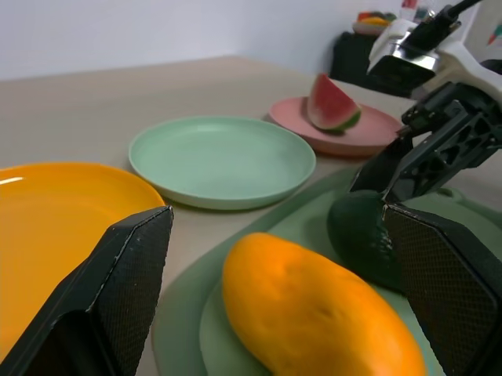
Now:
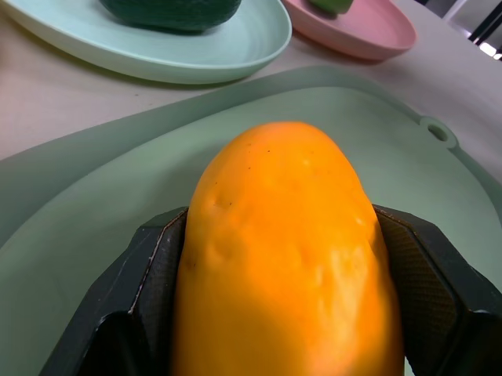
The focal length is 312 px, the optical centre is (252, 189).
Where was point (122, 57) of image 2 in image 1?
[224, 200]
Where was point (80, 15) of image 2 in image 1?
[189, 181]
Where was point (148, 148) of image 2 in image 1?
hidden
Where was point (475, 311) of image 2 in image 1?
on the gripper
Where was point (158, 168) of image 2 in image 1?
hidden
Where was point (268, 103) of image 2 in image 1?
[313, 204]
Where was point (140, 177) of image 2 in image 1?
hidden
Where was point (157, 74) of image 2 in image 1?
[243, 204]
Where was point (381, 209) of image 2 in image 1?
on the gripper
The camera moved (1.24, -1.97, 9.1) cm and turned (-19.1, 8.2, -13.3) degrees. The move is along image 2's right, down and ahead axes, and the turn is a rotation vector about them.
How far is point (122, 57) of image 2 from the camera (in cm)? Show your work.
In image 1: (224, 200)
Lens distortion: small
Without the rotation = (224, 200) rotated by (19.1, -8.2, 13.3) degrees = (186, 80)
Shift in x = 186 - 122 = 64 px
Pixels from centre = 186 - 252 = -66 px
Depth = (focal length · move right - pixels from centre · move ahead) / shift = (312 · 1.24 - (-66) · 9.1) / 64 = (386.88 - (-600.6)) / 64 = 987.48 / 64 = 15.4 cm
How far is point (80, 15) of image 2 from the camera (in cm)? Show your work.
In image 1: (189, 181)
Lens distortion: small
Without the rotation = (189, 181) rotated by (19.1, -8.2, 13.3) degrees = (151, 48)
Shift in x = 151 - 80 = 71 px
Pixels from centre = 151 - 252 = -101 px
Depth = (focal length · move right - pixels from centre · move ahead) / shift = (312 · 1.24 - (-101) · 9.1) / 71 = (386.88 - (-919.1)) / 71 = 1305.98 / 71 = 18.4 cm
